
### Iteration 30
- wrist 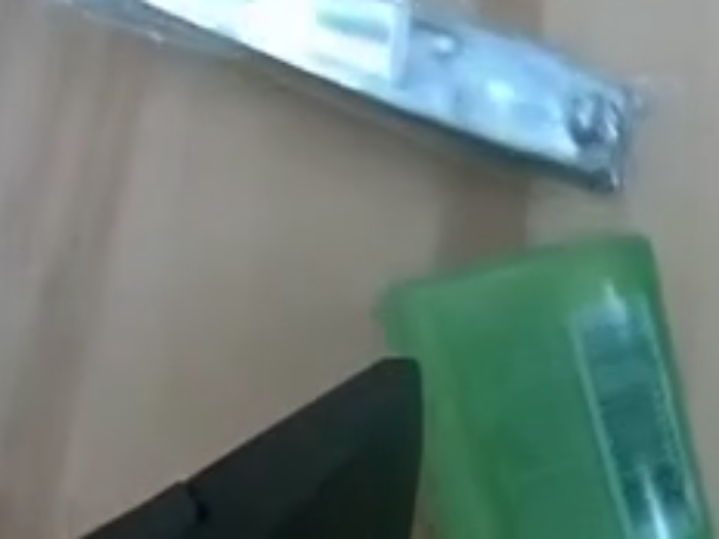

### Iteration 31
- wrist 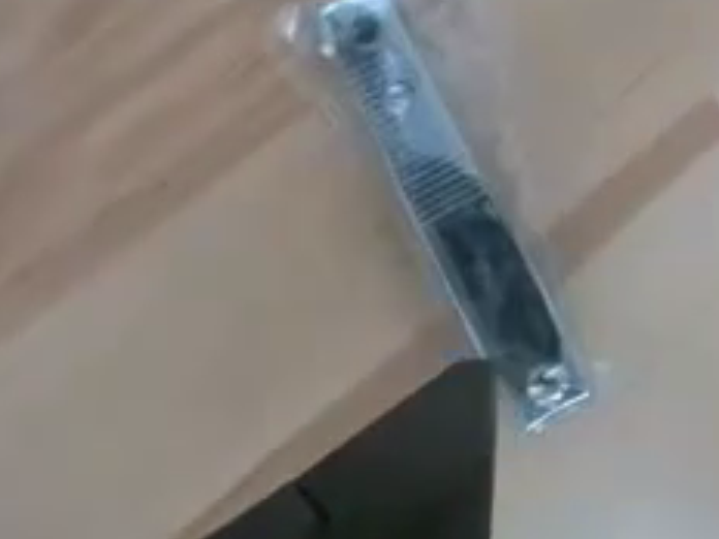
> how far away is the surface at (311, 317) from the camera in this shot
~17.7 centimetres.
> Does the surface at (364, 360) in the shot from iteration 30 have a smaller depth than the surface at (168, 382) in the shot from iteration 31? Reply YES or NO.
YES.
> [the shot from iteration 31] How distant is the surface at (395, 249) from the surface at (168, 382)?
~4.3 centimetres.
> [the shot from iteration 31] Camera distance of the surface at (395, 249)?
~17.6 centimetres.
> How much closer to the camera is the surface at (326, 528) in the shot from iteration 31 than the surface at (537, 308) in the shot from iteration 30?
5.4 centimetres.
